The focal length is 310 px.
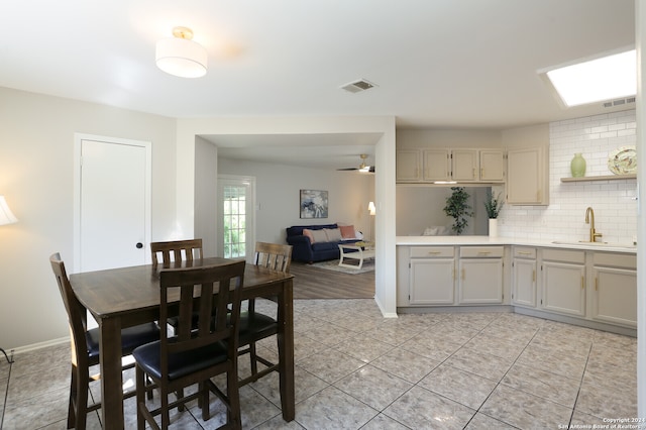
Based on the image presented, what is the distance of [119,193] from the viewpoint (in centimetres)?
327

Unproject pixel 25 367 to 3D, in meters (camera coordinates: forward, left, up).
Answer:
(2.51, 2.38, -1.22)

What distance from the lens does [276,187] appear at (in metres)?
7.68

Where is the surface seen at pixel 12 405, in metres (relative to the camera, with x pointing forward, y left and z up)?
(2.04, 2.01, -1.24)

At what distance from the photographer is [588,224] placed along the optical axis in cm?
369

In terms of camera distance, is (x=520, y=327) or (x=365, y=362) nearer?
(x=365, y=362)

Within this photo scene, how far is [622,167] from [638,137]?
318cm

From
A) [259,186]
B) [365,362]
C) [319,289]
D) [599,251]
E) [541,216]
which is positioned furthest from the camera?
[259,186]

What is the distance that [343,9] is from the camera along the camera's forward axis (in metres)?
1.73

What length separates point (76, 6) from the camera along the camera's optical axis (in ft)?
5.58

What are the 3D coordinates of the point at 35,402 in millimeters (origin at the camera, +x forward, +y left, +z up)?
(2072, 1895, -1235)

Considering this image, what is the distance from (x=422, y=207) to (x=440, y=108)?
2631 mm

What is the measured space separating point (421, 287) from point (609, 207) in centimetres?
230

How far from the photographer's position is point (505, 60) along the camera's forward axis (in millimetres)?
2326

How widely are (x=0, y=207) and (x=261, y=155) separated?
14.2ft

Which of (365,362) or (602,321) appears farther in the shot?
(602,321)

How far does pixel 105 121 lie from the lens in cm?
320

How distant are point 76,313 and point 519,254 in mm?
4150

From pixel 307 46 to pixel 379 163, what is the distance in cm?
214

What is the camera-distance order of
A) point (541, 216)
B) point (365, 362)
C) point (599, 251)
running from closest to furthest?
point (365, 362) < point (599, 251) < point (541, 216)

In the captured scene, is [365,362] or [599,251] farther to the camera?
[599,251]

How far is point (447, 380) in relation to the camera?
7.62 ft

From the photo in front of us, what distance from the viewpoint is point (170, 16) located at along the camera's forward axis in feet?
5.84
